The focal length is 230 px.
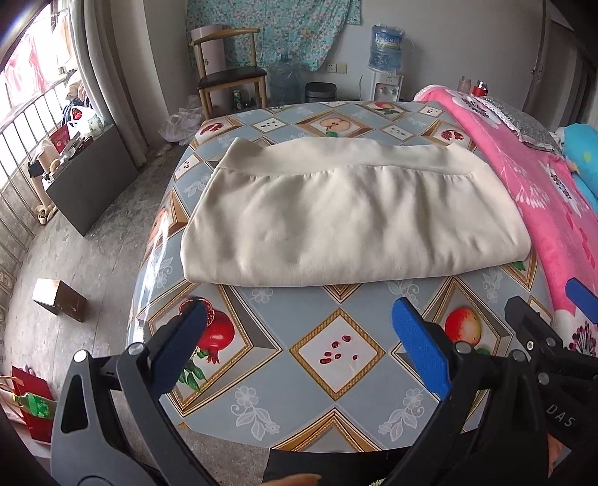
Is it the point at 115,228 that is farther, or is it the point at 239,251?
the point at 115,228

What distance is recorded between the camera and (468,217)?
0.263 metres

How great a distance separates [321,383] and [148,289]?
23.7 cm

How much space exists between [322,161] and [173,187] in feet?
0.878

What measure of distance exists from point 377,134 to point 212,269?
42.5 centimetres

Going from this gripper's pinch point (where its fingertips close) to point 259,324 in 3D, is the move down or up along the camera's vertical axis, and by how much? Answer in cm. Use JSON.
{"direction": "down", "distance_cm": 5.3}

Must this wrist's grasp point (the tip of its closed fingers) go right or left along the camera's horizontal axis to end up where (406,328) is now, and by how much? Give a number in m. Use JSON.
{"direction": "right", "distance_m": 0.051}

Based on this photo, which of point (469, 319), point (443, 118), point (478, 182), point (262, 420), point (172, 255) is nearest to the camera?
point (262, 420)

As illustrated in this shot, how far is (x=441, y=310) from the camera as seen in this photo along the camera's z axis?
0.216 metres

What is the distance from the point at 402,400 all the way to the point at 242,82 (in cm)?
141.9

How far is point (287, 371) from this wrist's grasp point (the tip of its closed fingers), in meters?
0.109

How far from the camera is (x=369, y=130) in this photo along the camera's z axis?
1.487 ft

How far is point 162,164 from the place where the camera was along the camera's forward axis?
1.225 m

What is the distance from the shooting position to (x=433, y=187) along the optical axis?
291 mm

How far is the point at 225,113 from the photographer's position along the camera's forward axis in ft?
5.204

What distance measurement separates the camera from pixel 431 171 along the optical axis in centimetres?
31.3

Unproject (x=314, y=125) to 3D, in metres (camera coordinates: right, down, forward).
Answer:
(0.033, -0.248, 0.465)

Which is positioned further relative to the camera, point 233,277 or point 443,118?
point 443,118

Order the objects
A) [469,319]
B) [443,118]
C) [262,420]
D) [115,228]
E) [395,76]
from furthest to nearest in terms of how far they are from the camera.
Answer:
[395,76]
[115,228]
[443,118]
[469,319]
[262,420]

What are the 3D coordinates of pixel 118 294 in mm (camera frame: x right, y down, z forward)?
(-765, 235, 722)

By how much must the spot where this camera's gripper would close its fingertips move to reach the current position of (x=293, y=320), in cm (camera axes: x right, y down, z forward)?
(-0.6, 4.8, 9.2)

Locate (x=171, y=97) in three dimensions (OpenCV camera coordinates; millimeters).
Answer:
(-899, -985, 1195)

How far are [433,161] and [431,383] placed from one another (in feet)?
1.230

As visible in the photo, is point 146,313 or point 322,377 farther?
point 146,313

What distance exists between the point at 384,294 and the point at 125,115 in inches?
65.74

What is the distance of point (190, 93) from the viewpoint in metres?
1.372

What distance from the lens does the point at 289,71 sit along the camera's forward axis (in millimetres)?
1370
